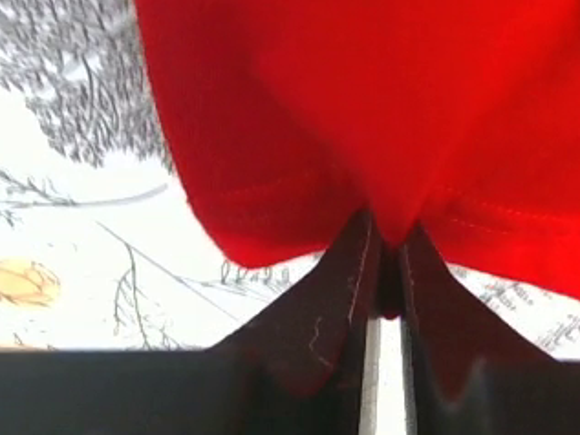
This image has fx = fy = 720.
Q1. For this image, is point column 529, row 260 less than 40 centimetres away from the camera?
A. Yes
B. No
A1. A

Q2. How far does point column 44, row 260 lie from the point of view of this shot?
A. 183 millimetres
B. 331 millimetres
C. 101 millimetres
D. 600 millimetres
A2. A

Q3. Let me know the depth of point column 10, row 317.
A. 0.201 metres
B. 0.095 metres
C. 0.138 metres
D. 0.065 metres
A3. A

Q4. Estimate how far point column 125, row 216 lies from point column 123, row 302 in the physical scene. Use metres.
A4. 0.030 metres

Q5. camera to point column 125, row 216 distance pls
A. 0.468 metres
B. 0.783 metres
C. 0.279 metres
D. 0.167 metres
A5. D

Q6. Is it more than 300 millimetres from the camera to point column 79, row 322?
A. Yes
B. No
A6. B

